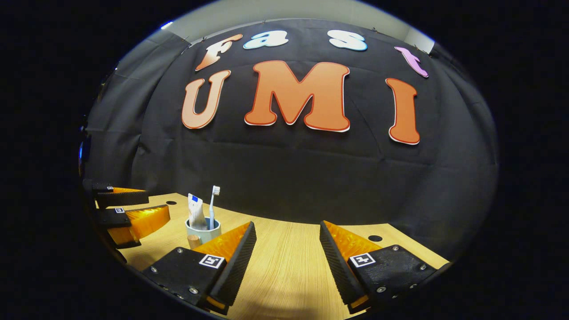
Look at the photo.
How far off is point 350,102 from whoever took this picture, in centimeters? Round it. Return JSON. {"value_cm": 45}
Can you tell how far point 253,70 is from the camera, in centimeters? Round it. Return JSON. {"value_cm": 50}
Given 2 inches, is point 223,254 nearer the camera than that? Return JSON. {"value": false}
